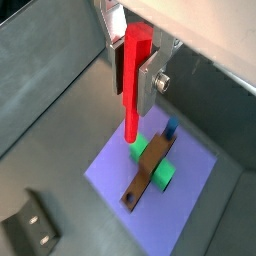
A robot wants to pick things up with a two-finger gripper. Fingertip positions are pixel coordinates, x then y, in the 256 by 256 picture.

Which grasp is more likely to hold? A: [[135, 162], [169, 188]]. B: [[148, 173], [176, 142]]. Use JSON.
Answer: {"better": "A", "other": "finger_hits_object"}

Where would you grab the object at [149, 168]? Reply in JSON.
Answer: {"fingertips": [[133, 161], [153, 183]]}

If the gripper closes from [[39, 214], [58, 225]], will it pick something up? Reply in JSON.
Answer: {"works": false, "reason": "finger_hits_object"}

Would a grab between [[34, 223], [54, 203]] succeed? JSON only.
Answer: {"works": true}

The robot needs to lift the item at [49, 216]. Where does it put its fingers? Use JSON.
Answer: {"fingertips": [[35, 225], [53, 201]]}

